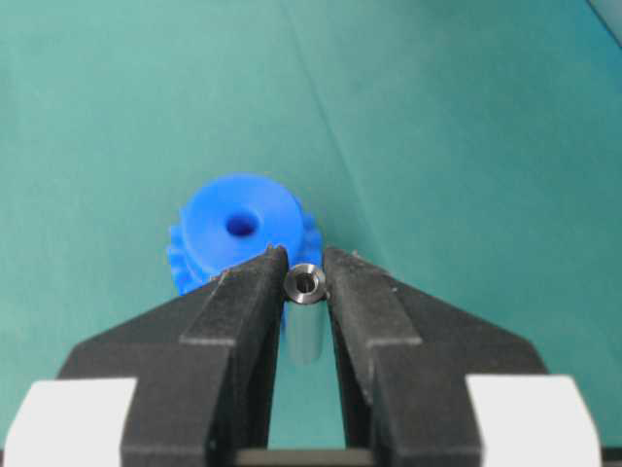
* **pixel (603, 170) z distance from camera (millimeters):** 322
* **pixel (30, 247) z distance from camera (millimeters):** 291
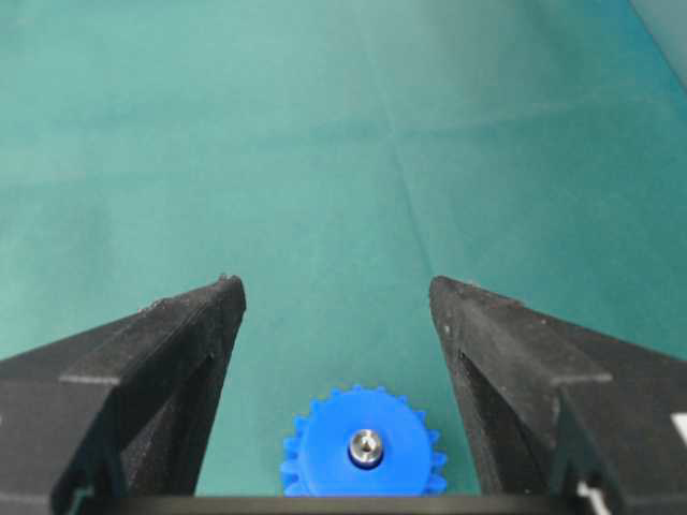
* **pixel (340, 267) z distance from camera (millimeters):** 346
* **pixel (240, 85) z distance from camera (millimeters):** 408
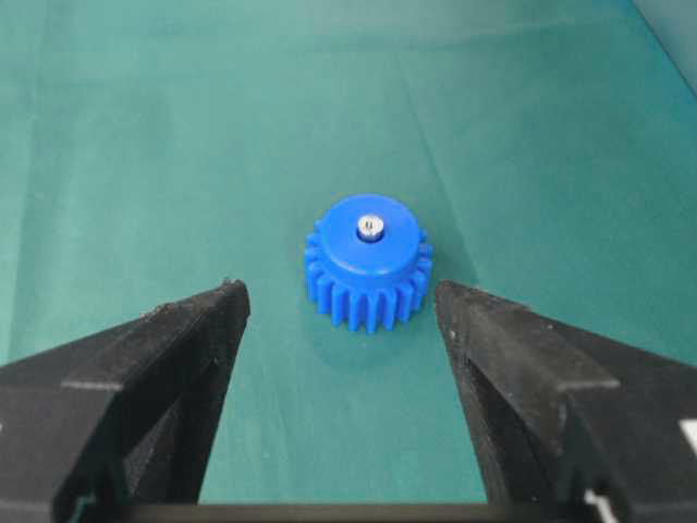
* **pixel (88, 394) z distance from camera (millimeters):** 87
* **pixel (571, 108) z distance from camera (millimeters):** 452
